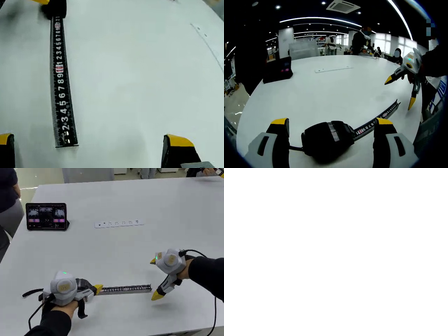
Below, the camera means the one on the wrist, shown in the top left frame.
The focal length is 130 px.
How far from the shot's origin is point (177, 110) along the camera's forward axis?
18.8cm

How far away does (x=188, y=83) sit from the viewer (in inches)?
8.50

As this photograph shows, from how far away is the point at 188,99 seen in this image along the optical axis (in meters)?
0.201

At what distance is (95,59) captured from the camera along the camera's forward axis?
19.3cm

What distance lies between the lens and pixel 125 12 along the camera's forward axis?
267 mm

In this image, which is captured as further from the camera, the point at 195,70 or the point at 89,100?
the point at 195,70

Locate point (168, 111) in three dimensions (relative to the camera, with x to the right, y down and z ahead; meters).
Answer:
(0.088, 0.043, 0.183)

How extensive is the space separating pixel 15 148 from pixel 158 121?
192 millimetres

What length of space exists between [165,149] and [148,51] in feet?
0.558

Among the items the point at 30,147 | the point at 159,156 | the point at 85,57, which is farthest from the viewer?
the point at 85,57

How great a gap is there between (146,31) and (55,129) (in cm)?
24.3

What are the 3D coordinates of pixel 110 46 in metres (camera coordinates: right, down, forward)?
(-0.001, -0.063, 0.211)

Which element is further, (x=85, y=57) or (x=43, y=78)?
(x=85, y=57)

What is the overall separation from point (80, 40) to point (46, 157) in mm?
183

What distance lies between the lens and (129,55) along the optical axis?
0.691ft

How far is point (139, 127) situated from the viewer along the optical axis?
0.538ft

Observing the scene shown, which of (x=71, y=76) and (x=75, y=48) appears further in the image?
(x=75, y=48)

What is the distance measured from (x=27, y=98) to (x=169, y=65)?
0.778 feet

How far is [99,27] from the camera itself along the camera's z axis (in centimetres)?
22.7

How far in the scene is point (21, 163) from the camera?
0.355 ft

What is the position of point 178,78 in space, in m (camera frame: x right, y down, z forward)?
(0.121, -0.007, 0.214)

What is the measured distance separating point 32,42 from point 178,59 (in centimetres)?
27.6

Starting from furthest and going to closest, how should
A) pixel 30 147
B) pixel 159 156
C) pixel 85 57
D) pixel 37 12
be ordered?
pixel 37 12
pixel 85 57
pixel 159 156
pixel 30 147
